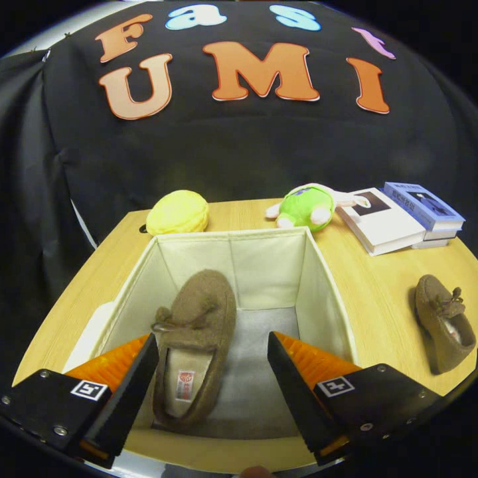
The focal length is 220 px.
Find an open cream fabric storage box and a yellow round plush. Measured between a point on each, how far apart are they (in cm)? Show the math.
Open cream fabric storage box: at (273, 262), depth ≈ 27.1 cm
Yellow round plush: at (178, 212), depth ≈ 51.5 cm
Gap across the image ≈ 20.0 cm
Depth gap = 51.5 - 27.1 = 24.4 cm
Straight-line distance = √(gap across the image² + depth gap²) = √(20.0² + 24.4²) = 31.5 cm
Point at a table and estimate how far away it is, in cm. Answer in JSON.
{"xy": [379, 285], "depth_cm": 33.1}
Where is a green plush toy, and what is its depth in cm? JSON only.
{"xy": [309, 206], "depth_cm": 43.7}
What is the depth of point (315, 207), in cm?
42.9
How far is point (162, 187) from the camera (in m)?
0.82
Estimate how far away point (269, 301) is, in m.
0.33
